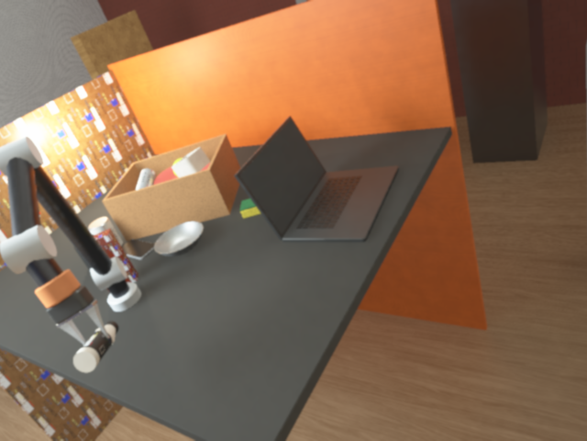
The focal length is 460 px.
In this picture, how far from the camera is the bin located at (192,163) in metres?
1.47 m

Does the surface at (119,139) lie farther from the camera than the phone located at (138,249)?
yes

Of the two, the bowl located at (179,239) and the bottle located at (95,348), which is closest to the camera?
the bottle

Along the viewing direction, how far away is the surface at (293,220) in metres?
1.30 m

Which sits further from the lens, the surface at (186,238) or the surface at (236,142)?
the surface at (236,142)

